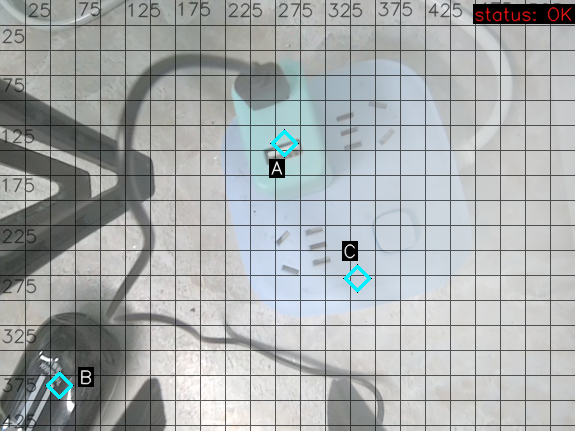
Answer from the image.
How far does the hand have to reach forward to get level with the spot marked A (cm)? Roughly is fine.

5

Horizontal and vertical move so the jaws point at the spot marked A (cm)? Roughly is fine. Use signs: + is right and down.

(+1, -5)

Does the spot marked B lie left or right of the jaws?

left

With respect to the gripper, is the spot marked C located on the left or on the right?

right

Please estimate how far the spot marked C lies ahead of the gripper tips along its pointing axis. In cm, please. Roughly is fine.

6

